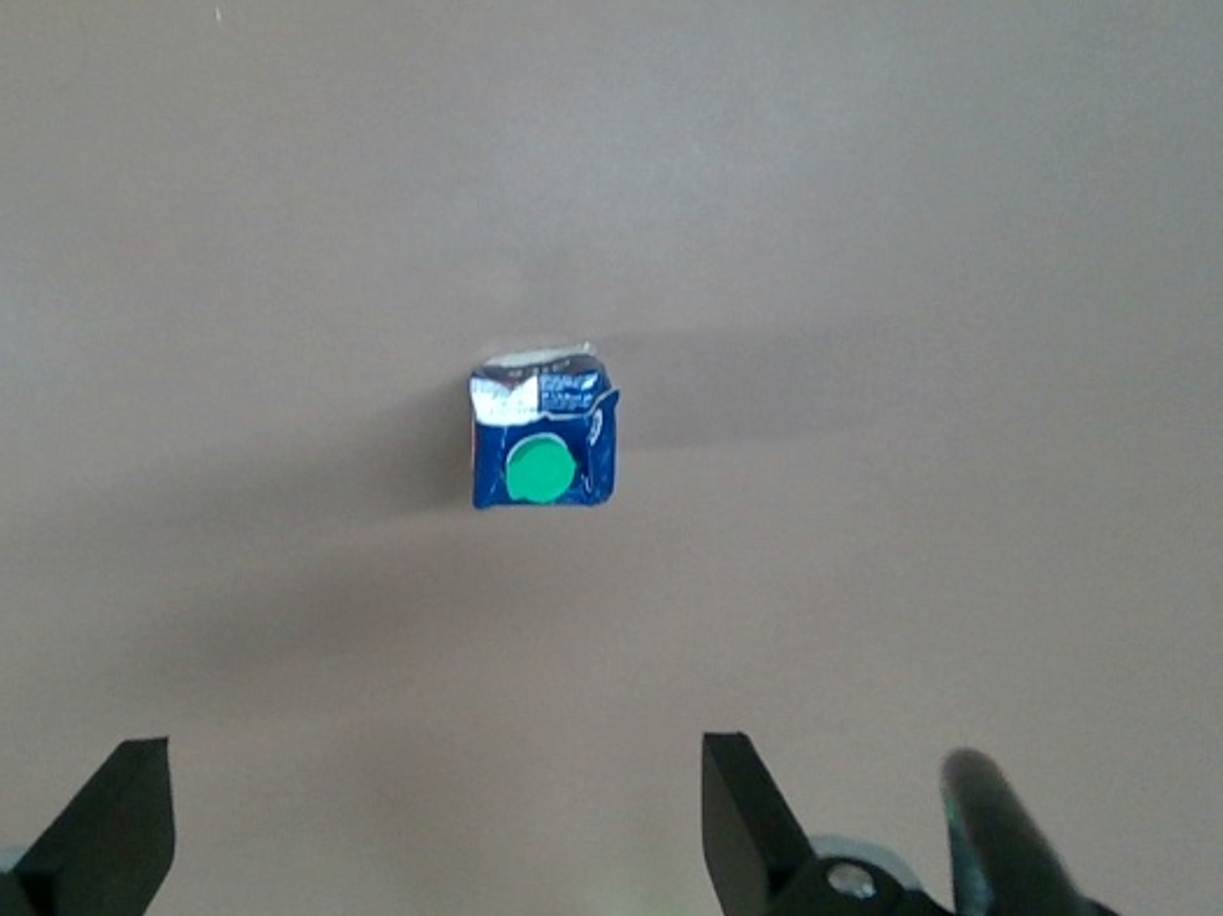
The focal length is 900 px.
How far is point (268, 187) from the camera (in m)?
0.612
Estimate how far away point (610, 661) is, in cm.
66.0
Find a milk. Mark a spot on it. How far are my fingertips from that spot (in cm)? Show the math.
Where the fingertips would meet: pixel (437, 749), depth: about 16.4 cm
Milk: pixel (542, 445), depth: about 43.0 cm
Ahead = object depth - fingertip depth = 43.0 - 16.4 = 26.6 cm
Right of the fingertips: about 3.3 cm
Down from the fingertips: about -4.9 cm
Straight-line distance = sqrt(ahead^2 + right^2 + down^2) = sqrt(26.6^2 + 3.3^2 + (-4.9)^2) = 27.2 cm
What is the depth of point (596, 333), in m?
0.623
